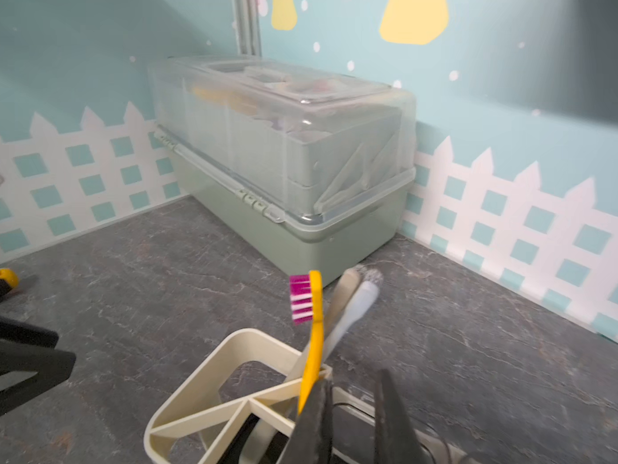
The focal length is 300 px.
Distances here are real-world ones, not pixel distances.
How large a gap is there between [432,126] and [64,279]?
540 mm

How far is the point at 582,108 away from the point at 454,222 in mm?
211

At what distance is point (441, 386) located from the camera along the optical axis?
28.7 cm

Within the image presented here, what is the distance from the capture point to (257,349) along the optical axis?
20.8 cm

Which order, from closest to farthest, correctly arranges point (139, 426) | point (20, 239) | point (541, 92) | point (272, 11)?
1. point (139, 426)
2. point (541, 92)
3. point (20, 239)
4. point (272, 11)

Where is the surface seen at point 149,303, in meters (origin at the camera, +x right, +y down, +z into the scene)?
(-0.190, 0.081, 0.391)

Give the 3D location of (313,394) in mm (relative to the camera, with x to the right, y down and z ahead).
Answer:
(2, 43, 84)

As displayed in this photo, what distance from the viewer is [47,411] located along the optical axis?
294 mm

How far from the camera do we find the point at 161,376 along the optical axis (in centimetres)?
31.4

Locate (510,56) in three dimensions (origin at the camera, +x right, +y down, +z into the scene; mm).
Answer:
(248, -202, 335)

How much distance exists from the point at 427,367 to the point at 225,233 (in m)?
0.354

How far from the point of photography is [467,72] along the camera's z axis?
37.6cm

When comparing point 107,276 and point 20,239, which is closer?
point 107,276

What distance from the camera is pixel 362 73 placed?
1.612 ft

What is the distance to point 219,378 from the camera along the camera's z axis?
196mm

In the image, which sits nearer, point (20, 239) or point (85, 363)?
point (85, 363)

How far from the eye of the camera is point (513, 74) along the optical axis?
339mm

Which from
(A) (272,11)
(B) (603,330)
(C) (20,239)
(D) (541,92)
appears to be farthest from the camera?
(A) (272,11)

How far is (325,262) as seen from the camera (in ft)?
1.204

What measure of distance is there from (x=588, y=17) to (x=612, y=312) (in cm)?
33.3

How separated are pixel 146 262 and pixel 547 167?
0.553 metres

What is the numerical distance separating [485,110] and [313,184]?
0.265 metres
